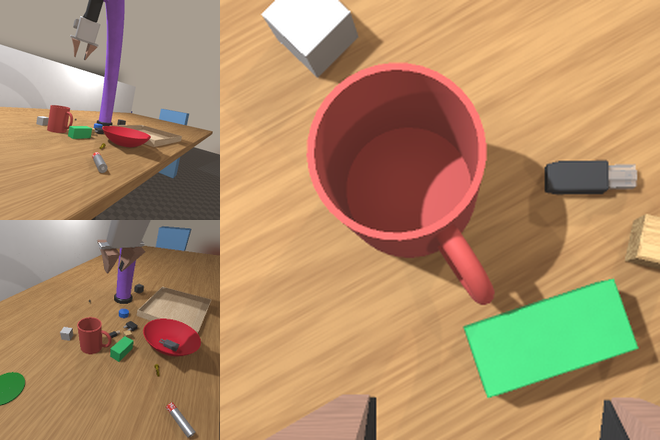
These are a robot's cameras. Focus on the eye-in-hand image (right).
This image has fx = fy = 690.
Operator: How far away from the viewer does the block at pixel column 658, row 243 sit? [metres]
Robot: 0.343 m
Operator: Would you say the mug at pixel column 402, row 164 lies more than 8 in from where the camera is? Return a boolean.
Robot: true
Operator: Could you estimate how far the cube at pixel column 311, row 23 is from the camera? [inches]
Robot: 13.9 in
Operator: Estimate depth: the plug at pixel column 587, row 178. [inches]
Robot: 14.2 in
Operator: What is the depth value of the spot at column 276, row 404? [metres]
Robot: 0.361 m
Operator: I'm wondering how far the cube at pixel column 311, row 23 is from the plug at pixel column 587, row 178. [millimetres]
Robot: 161 mm
